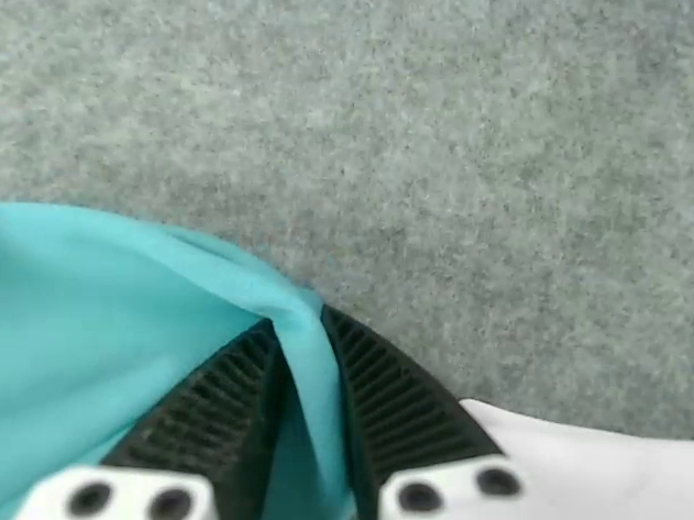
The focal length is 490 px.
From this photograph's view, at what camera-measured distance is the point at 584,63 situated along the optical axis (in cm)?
15.1

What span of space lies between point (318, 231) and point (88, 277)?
6.0 centimetres

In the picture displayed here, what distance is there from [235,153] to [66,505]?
10.0 cm

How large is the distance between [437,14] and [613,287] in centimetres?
9.7

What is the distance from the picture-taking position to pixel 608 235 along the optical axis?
14.6 cm

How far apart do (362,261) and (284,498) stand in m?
0.07

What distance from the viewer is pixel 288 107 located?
0.15 metres

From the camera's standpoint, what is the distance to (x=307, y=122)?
0.483 ft

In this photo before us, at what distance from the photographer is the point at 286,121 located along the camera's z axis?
14.7cm

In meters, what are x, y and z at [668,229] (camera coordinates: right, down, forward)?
(0.095, -0.009, 0.147)

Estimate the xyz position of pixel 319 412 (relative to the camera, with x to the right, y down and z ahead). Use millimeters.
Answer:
(-6, 35, 113)

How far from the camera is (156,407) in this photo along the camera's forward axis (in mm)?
95

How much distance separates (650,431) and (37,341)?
0.542 ft

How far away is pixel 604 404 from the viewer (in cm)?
13.8

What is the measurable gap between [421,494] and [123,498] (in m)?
0.04

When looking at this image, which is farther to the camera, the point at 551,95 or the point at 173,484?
the point at 551,95

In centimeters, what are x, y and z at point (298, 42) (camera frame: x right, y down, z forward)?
(-1.4, -6.5, 15.0)

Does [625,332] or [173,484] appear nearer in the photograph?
[173,484]

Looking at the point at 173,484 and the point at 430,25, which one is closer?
the point at 173,484

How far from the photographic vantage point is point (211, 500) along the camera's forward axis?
7.4 cm

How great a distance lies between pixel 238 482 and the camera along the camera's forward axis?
0.278 feet
